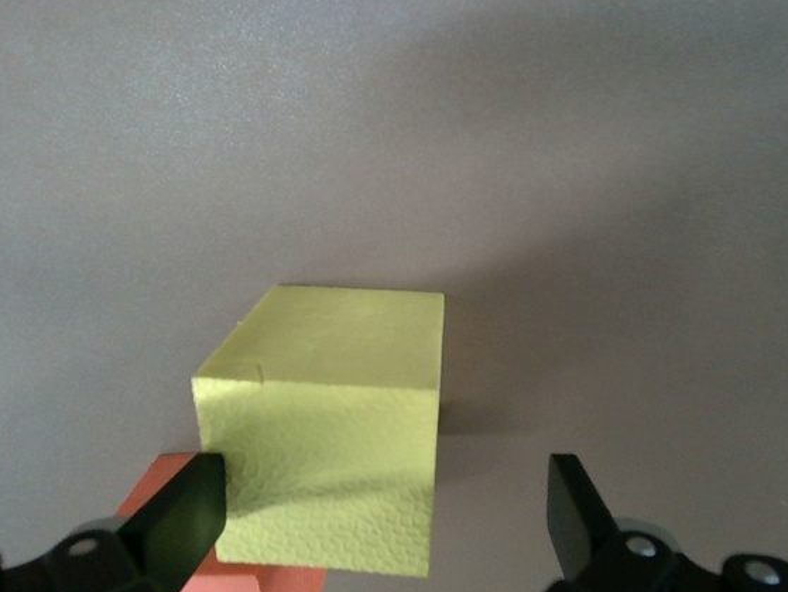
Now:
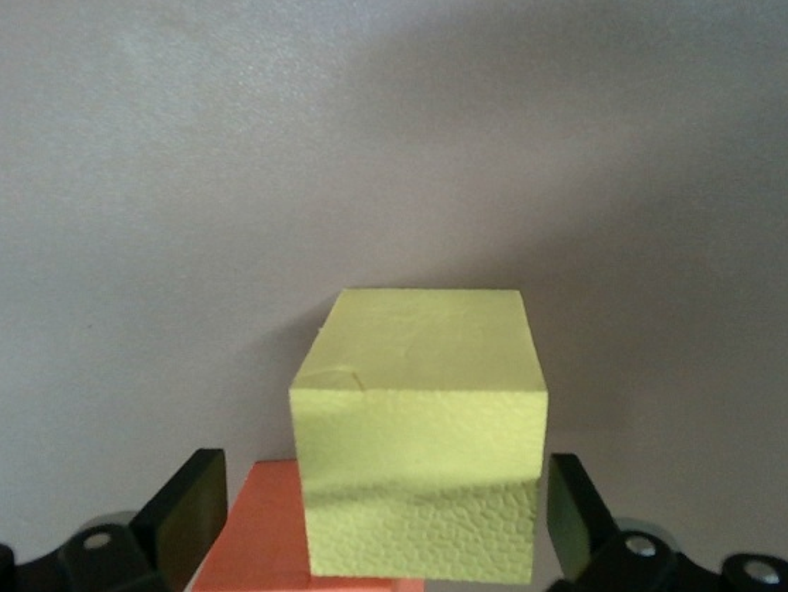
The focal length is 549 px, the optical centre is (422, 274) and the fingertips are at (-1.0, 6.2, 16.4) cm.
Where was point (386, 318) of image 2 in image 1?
[306, 315]
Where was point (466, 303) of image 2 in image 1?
[388, 303]
